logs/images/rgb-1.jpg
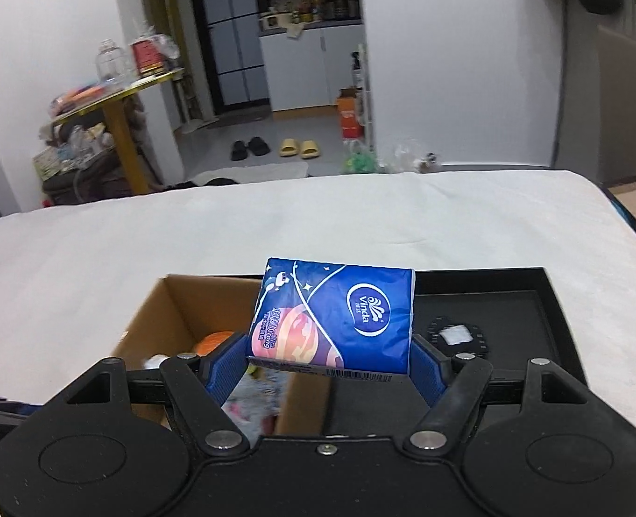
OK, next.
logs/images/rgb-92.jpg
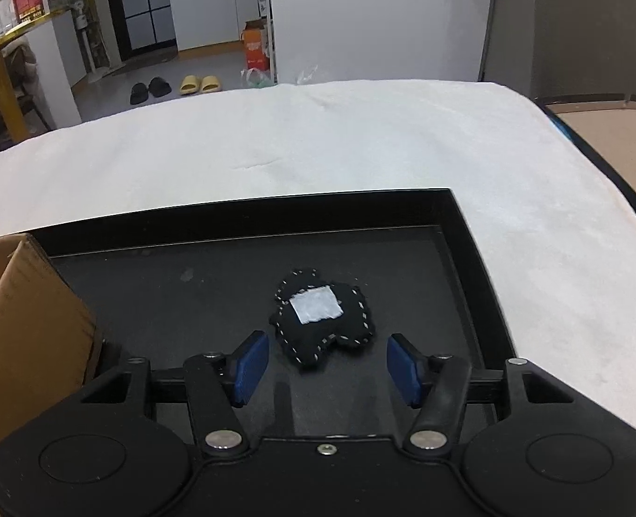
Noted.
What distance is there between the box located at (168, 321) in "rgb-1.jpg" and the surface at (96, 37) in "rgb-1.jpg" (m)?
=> 1.745
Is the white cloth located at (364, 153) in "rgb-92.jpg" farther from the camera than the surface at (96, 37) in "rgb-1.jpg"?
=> no
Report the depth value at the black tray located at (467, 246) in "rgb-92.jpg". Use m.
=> 0.205
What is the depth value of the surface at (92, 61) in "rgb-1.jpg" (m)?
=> 1.279
